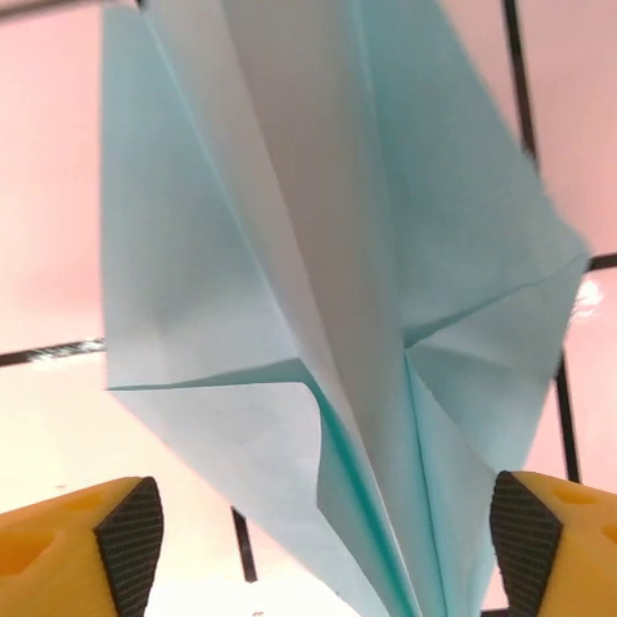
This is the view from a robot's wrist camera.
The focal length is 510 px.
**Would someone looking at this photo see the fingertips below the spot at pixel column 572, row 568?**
no

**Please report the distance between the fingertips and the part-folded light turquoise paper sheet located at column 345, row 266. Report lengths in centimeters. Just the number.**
6.9

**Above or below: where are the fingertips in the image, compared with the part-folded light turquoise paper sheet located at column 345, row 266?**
below

